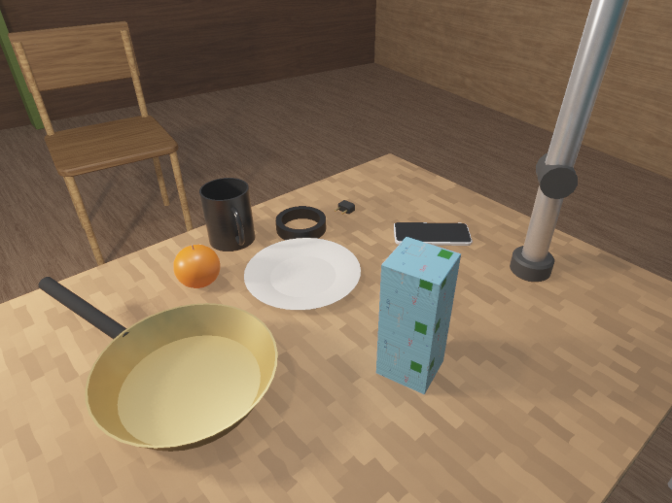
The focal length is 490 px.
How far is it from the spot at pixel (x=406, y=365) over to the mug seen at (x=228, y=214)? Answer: ~17.0 inches.
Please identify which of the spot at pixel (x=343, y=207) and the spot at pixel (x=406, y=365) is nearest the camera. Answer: The spot at pixel (x=406, y=365).
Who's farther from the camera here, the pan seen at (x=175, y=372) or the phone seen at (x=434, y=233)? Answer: The phone.
